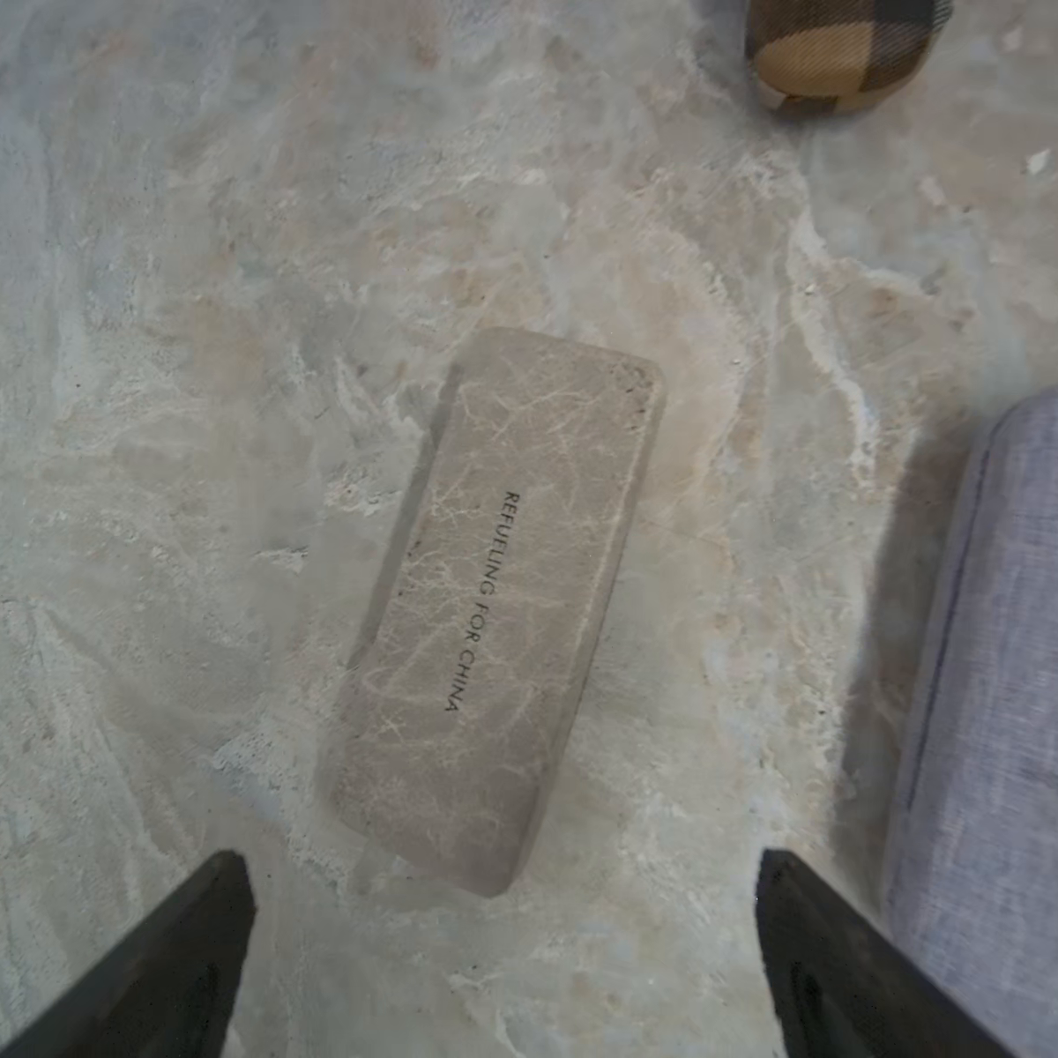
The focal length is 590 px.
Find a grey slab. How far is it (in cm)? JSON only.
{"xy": [462, 692], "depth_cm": 18.2}
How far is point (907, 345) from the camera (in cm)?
19.3
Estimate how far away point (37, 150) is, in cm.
31.8
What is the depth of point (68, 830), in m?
0.256
